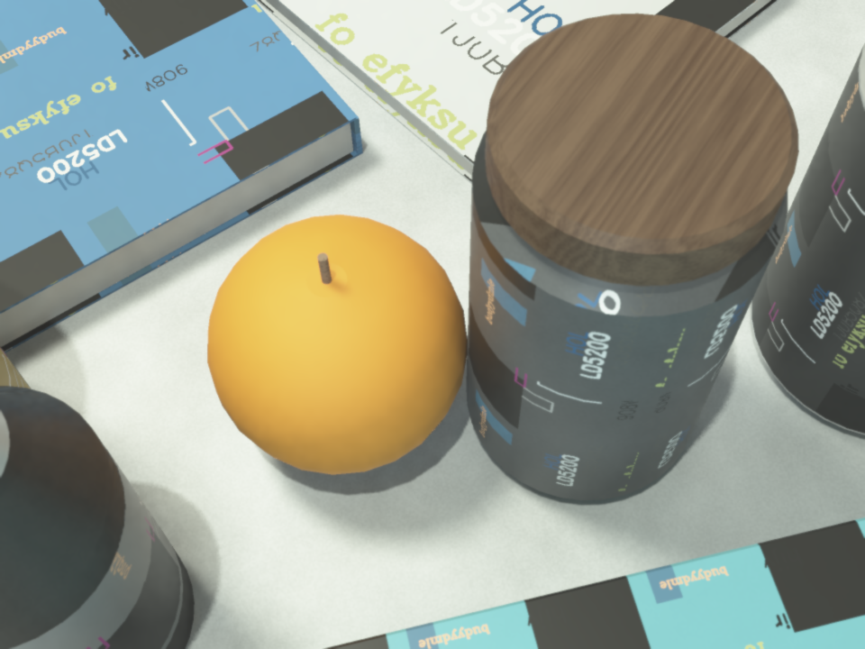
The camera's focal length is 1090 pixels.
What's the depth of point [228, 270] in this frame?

around 0.347 meters

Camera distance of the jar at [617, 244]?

around 0.200 meters

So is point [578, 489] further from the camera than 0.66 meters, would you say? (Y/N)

N

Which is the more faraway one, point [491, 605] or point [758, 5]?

point [758, 5]

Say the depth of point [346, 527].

around 0.304 meters

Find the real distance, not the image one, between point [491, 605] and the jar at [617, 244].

around 0.130 meters

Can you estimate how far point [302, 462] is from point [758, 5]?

around 0.243 meters

